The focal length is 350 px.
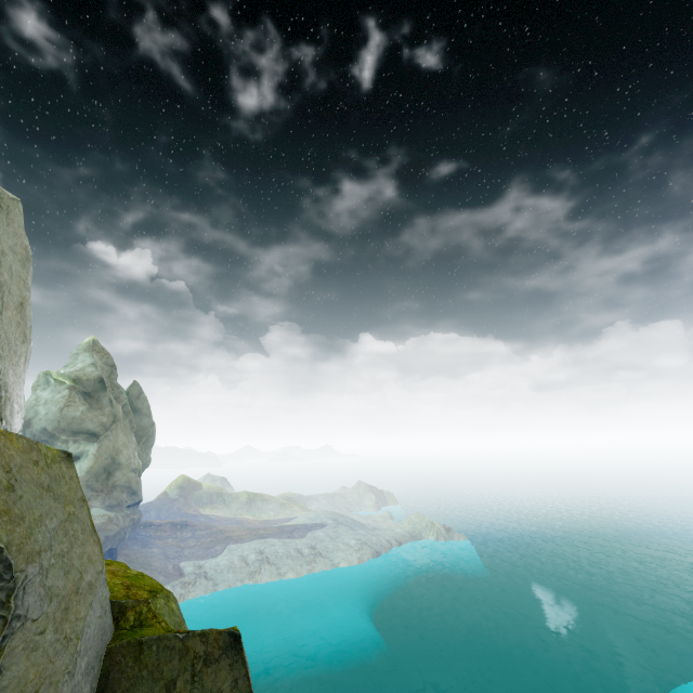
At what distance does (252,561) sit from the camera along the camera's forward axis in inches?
1777

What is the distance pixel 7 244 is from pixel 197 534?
175 ft

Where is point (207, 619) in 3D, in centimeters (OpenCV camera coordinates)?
(-1446, 2841, 3600)

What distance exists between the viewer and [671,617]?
169ft

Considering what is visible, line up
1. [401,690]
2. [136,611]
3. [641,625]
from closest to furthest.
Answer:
[136,611]
[401,690]
[641,625]

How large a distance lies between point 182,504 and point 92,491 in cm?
2704

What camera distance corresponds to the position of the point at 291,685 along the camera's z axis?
31125 mm

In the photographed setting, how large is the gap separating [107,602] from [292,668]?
110 feet

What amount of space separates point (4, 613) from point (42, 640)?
95 centimetres

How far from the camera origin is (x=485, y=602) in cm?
5122

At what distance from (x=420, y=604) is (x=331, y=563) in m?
15.7

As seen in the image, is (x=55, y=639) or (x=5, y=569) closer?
(x=5, y=569)

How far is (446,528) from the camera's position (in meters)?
61.5

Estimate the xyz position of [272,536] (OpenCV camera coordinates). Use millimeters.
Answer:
(-11158, 28587, 52125)

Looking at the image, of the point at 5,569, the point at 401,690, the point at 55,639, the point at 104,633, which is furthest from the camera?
the point at 401,690

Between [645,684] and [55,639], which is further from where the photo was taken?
[645,684]

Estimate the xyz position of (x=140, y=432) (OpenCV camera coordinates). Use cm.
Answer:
(-3611, 1507, 6066)

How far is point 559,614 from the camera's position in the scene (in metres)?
53.1

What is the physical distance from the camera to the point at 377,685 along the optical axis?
107ft

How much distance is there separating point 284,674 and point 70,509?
116ft

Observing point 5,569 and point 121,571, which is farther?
point 121,571

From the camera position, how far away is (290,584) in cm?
4281

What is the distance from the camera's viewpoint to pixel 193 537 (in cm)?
5153
